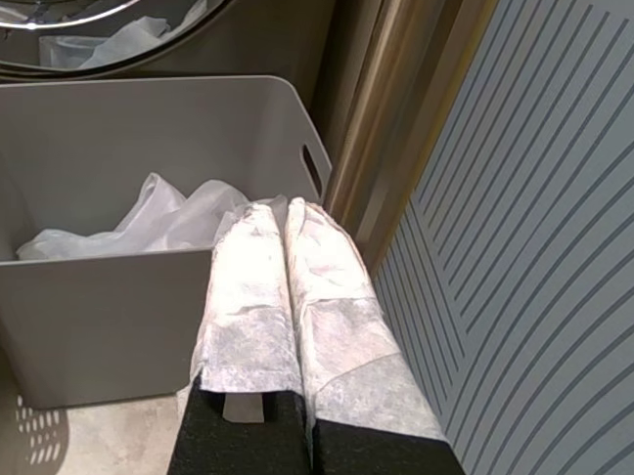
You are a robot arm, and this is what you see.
**Question:** which of point (373, 141) and point (96, 175) does the camera see from farther away
**Answer:** point (96, 175)

**Question:** What distance is point (102, 311) from the camera at?
**Answer:** 0.573 m

**Question:** Quick one: depth of point (522, 169)?
**Answer:** 0.316 m

**Question:** Point (595, 126) is how far from the camera?
**Answer:** 0.272 m

**Question:** In the actual world, point (102, 311) is how far from point (156, 212)?
**Answer:** 0.222 m

**Question:** So how far away from us is point (156, 212) in this picture?
**Answer:** 0.770 m

**Question:** Find the depth of point (532, 280).
**Answer:** 0.310 m

**Question:** Report the point-to-point distance between point (373, 141) and point (595, 126).
**Answer:** 0.094 m

